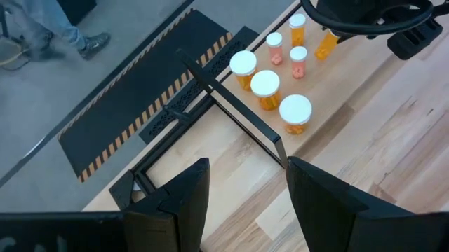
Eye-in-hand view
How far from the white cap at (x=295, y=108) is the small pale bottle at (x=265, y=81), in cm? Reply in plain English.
Looks like 6.5 cm.
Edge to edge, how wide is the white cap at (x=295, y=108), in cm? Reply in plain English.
Roughly 4.5 cm.
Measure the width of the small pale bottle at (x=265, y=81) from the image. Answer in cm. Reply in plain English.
Somewhere near 4.0 cm.
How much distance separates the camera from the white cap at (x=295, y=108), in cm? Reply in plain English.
It's 32.7 cm away.
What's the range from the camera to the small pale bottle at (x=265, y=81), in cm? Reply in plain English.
Roughly 35.5 cm.
